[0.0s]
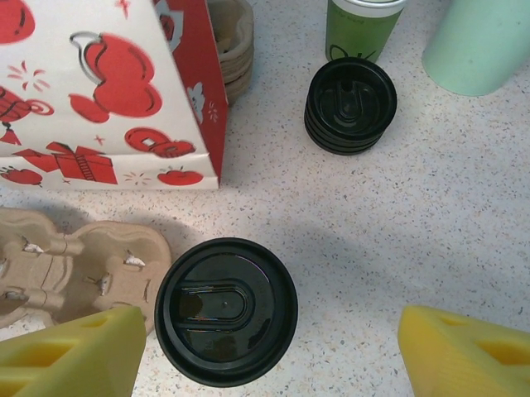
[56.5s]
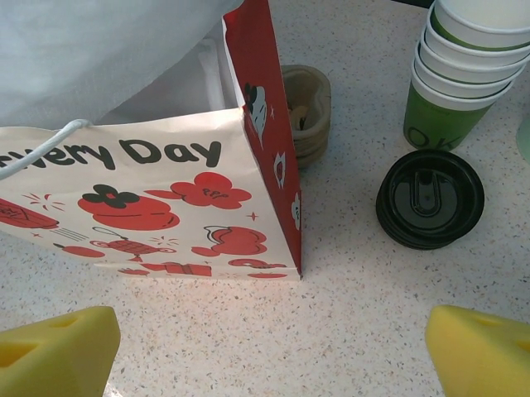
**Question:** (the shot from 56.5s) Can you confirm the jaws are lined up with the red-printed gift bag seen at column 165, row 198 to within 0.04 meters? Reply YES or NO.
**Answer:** NO.

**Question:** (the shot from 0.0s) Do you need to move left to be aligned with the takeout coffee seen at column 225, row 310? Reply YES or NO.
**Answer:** YES.

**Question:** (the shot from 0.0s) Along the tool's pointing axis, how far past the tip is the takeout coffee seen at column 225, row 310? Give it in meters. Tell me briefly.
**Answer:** 0.076 meters or so.

